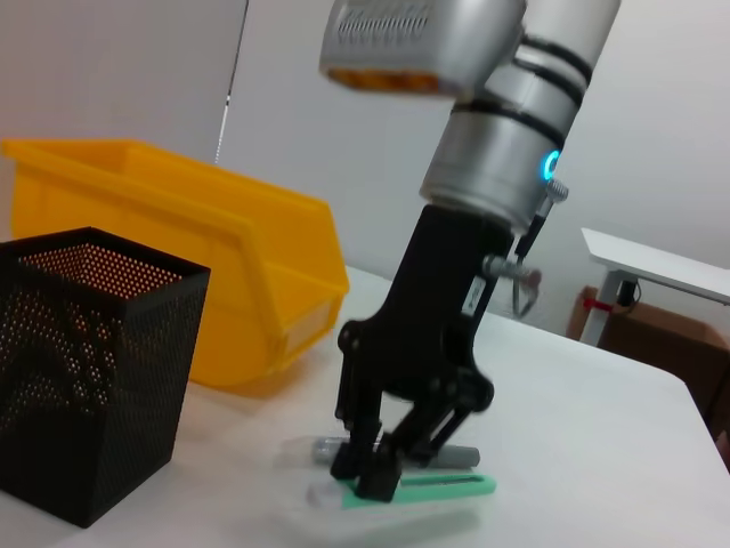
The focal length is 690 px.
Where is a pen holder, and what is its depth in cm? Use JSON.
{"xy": [92, 365], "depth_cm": 28.7}
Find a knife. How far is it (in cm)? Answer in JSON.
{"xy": [447, 488], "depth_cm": 38.5}
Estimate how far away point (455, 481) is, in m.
0.40
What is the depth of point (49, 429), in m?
0.30
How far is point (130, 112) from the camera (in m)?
0.66
